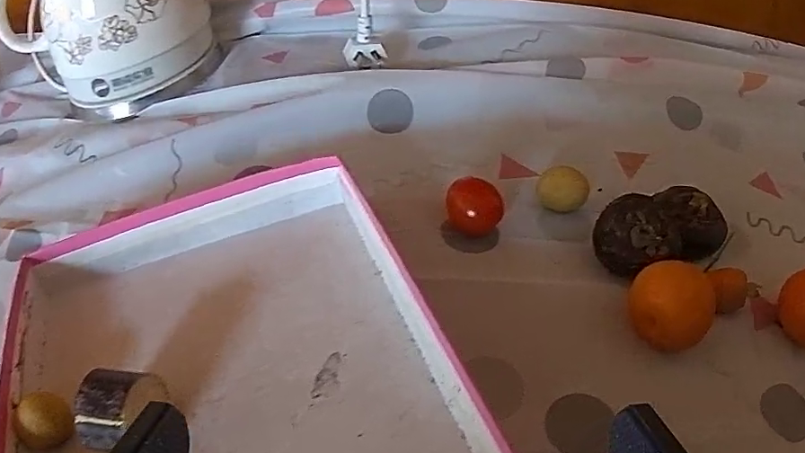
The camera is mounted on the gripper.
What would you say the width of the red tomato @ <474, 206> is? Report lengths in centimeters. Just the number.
3.1
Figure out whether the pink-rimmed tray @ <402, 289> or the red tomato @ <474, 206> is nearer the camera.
pink-rimmed tray
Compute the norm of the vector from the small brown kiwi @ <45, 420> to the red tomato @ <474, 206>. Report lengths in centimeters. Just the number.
22.1
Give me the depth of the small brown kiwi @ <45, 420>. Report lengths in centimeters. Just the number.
18.5
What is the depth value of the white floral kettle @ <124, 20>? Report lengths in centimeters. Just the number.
36.1
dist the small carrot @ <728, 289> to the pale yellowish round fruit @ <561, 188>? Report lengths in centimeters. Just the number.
10.4
